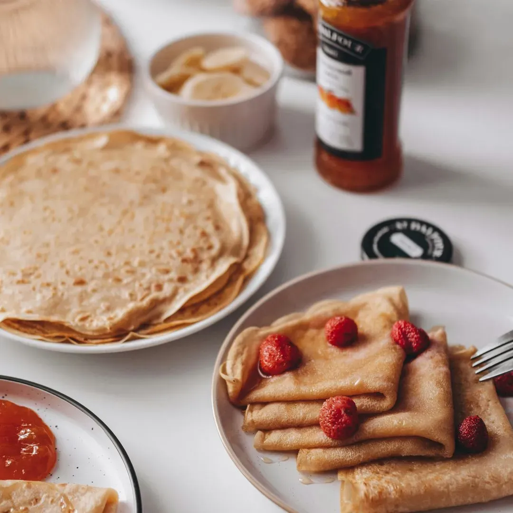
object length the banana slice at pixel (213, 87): 4.7 centimetres
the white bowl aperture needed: 9.3 centimetres
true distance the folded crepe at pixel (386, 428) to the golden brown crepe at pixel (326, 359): 5.9 centimetres
